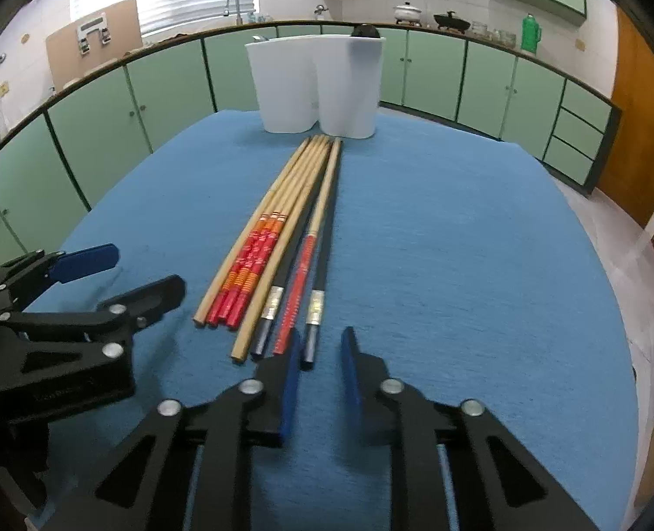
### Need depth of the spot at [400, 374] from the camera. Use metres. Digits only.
0.114

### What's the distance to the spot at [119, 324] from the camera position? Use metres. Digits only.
0.076

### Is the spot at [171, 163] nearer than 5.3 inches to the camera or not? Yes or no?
no

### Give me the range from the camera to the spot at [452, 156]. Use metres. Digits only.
0.260

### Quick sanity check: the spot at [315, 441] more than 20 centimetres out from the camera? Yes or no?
no

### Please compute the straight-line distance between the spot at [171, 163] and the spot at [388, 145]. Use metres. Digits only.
0.260

